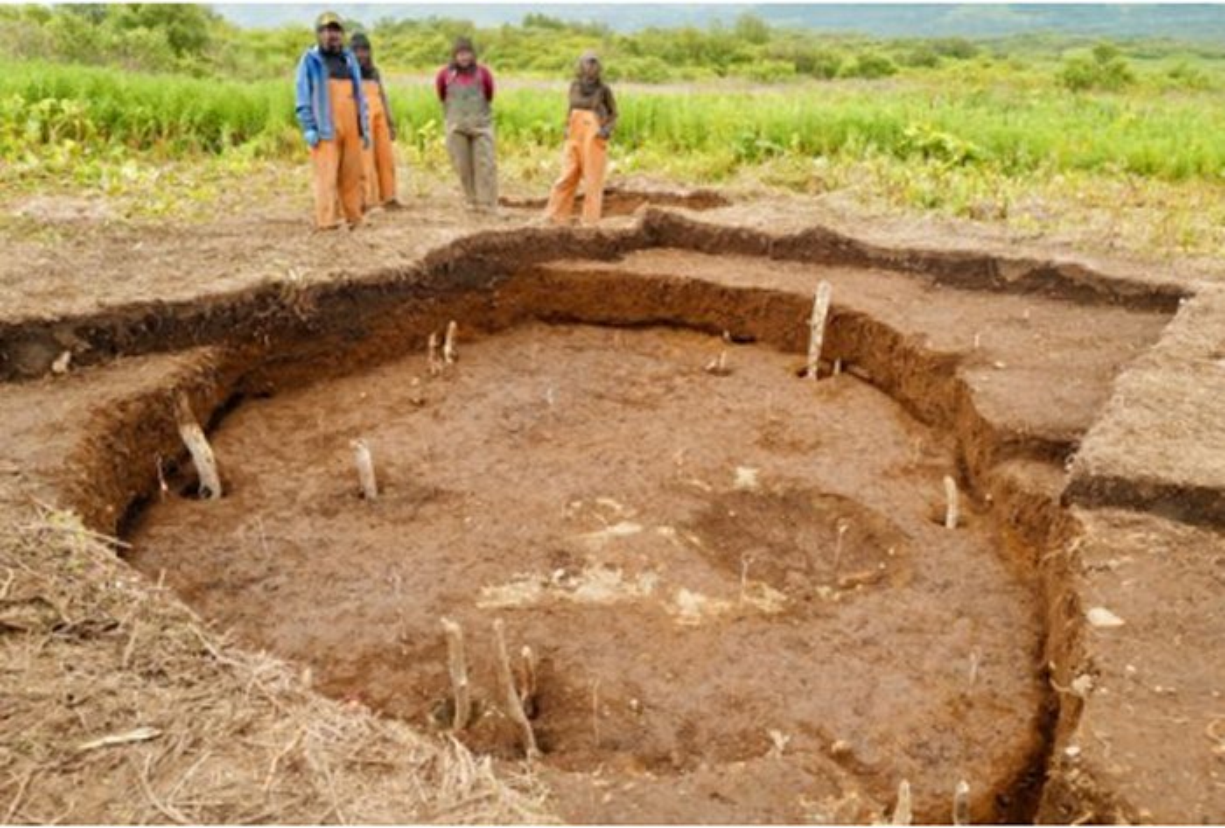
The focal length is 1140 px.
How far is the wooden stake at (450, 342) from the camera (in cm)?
752.7
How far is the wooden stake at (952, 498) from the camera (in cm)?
557.4
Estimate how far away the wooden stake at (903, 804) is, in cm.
327.7
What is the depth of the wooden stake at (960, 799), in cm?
352.1
